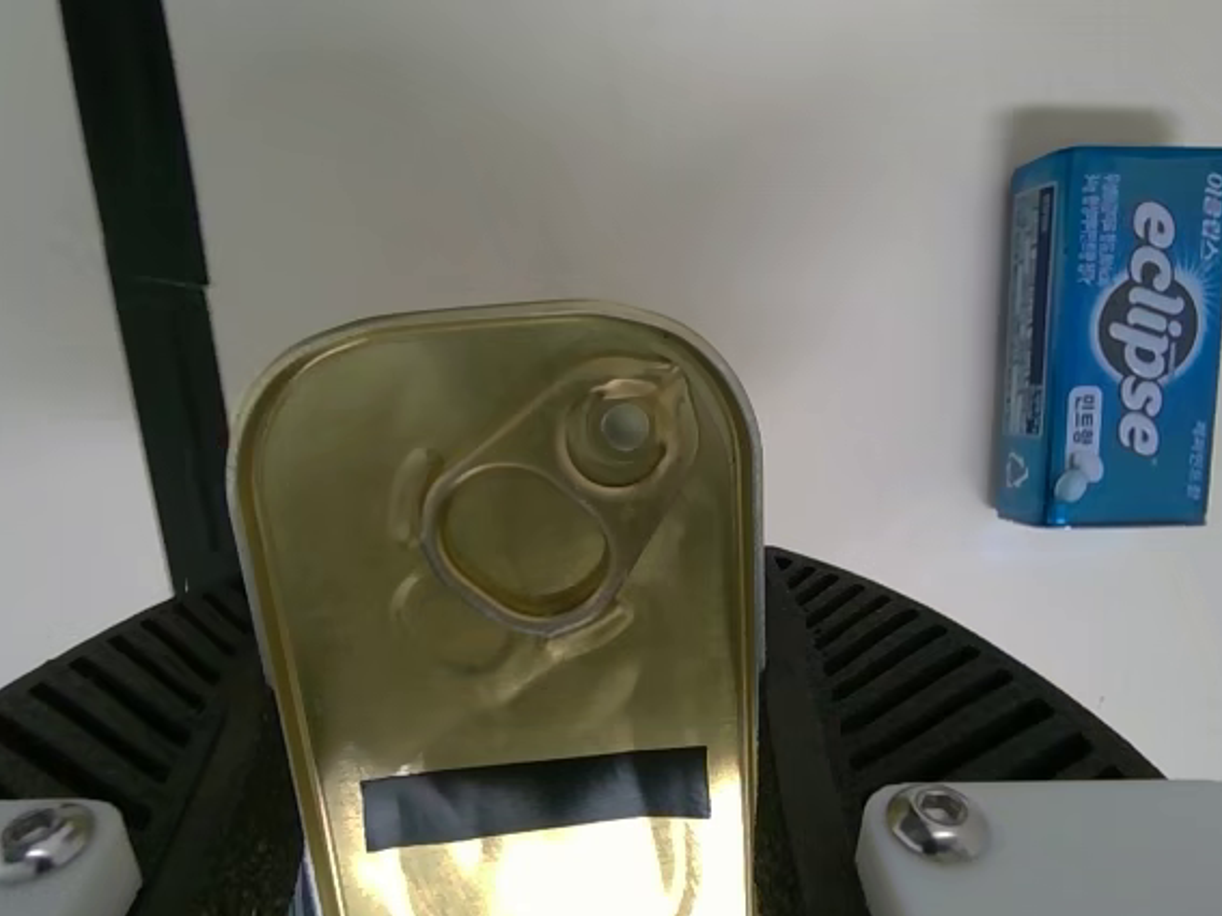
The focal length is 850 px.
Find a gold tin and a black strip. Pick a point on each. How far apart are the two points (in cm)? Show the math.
Gold tin: pixel (524, 710), depth ≈ 9.2 cm
Black strip: pixel (139, 238), depth ≈ 17.2 cm
Gap across the image ≈ 11.6 cm
Depth gap = 17.2 − 9.2 = 8.0 cm
Distance = √(gap across the image² + depth gap²) = √(11.6² + 8.0²) = 14.1 cm
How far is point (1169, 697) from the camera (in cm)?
20.8
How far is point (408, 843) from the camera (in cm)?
9.4
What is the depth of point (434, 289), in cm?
17.8
